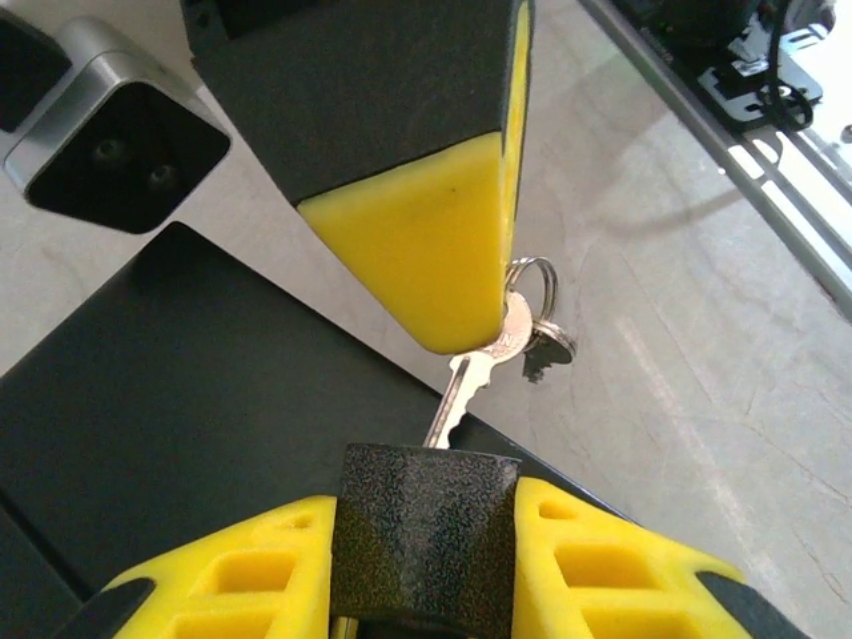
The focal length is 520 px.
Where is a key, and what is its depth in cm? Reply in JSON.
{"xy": [471, 366], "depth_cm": 10.5}
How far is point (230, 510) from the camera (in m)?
0.101
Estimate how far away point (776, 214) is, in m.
0.323
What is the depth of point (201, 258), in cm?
13.5
